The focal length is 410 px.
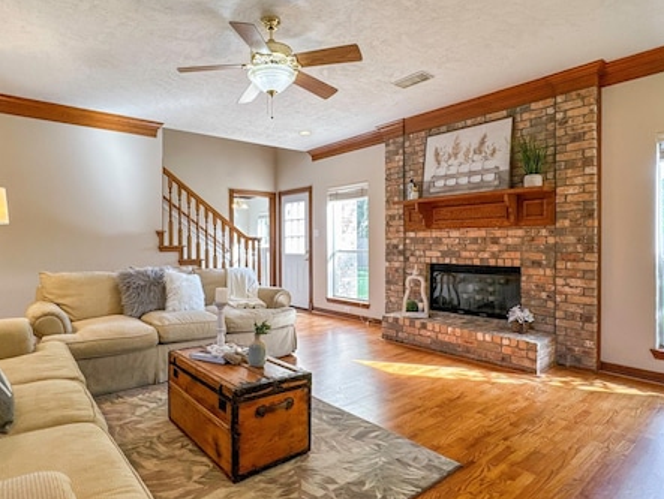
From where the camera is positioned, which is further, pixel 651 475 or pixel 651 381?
pixel 651 381

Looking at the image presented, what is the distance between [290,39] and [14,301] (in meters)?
3.79

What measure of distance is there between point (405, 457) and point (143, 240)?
402 cm

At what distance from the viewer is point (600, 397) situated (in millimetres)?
3210

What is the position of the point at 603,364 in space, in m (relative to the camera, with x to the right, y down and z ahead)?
(2.35, 1.01, 3.82)

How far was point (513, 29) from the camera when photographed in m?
3.00

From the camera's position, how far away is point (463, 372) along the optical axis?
3.76 m

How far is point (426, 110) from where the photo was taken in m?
4.84

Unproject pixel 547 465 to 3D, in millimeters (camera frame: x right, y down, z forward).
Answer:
(1109, 1122, 2246)

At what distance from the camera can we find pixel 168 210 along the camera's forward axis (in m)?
5.33

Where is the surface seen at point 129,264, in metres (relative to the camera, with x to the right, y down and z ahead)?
(-2.48, 0.18, 4.83)

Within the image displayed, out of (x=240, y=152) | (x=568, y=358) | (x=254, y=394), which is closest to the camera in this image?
(x=254, y=394)

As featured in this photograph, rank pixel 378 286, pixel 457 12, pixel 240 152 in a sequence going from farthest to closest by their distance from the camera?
pixel 240 152
pixel 378 286
pixel 457 12

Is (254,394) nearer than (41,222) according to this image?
Yes

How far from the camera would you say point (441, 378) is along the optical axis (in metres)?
3.58

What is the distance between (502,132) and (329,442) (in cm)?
351

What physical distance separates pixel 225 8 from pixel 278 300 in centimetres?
268

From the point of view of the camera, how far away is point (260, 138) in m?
5.77

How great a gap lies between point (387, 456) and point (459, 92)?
3.51m

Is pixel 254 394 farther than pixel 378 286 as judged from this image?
No

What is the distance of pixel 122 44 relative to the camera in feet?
9.66

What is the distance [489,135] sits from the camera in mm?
4463

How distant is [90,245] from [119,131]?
4.54 ft
